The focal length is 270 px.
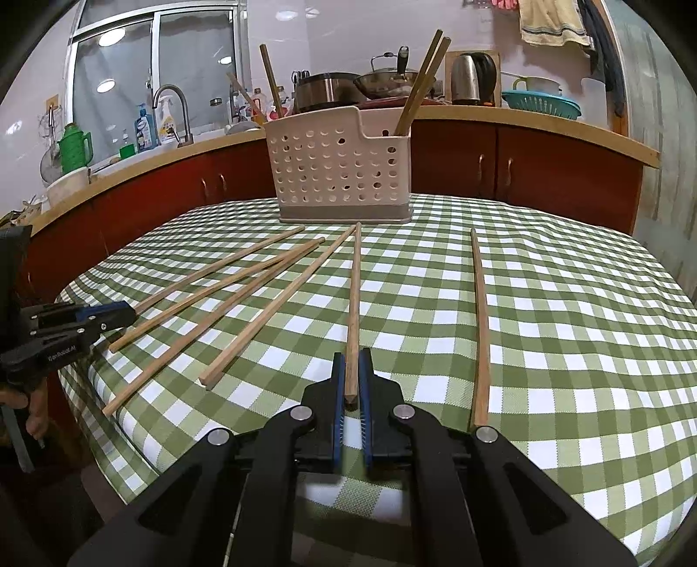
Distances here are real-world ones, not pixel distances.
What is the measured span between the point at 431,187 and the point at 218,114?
1.287 metres

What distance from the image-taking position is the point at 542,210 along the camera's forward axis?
18.77 inches

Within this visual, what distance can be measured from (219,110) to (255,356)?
157.7 cm

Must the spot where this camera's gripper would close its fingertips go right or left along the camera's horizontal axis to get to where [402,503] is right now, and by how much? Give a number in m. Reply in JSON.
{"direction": "right", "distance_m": 0.018}

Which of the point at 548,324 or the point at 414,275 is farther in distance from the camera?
the point at 414,275

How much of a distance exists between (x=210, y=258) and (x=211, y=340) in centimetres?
16.1

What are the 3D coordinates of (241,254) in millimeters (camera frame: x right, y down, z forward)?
(-120, -45, 275)

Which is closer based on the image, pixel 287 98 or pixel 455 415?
pixel 455 415

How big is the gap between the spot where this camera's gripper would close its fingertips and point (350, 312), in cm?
4.6

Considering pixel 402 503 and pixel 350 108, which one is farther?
pixel 350 108

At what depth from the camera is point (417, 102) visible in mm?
219

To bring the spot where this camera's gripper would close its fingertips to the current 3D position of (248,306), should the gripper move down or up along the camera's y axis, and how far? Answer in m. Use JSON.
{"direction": "up", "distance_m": 0.027}

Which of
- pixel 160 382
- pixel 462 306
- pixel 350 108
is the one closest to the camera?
pixel 160 382

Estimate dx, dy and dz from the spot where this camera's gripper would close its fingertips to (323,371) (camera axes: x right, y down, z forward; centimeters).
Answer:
(-1.5, 0.3, 0.4)

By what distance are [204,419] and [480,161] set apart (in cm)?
68.2

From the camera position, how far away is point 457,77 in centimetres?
58.6

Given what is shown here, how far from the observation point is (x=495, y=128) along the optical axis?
0.456 metres

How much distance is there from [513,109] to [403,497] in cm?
65.9

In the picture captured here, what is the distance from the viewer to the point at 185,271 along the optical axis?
0.861 feet

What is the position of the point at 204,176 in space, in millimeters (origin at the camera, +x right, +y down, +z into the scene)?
(-456, -370, 689)

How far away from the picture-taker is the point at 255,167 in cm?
81.0

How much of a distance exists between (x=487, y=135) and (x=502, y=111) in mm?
78

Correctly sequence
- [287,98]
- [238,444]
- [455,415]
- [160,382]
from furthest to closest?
1. [287,98]
2. [160,382]
3. [455,415]
4. [238,444]

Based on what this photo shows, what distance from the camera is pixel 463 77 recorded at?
1.872 feet

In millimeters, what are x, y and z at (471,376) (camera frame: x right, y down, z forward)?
(59, 40, 118)

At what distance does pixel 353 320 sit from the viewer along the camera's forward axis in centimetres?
15.8

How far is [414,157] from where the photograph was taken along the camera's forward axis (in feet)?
2.106
